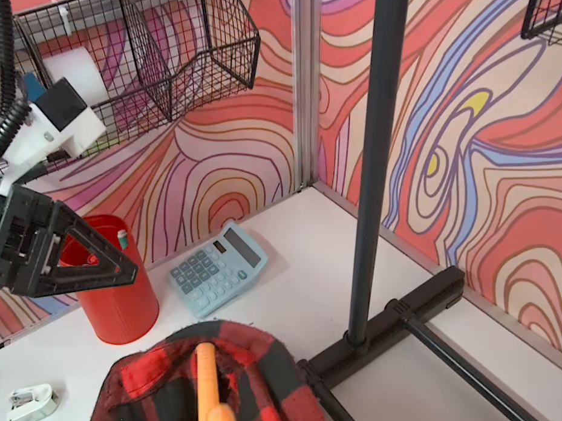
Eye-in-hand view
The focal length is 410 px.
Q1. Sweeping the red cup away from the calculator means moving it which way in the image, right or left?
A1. left

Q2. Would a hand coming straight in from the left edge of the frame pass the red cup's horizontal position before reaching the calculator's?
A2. yes

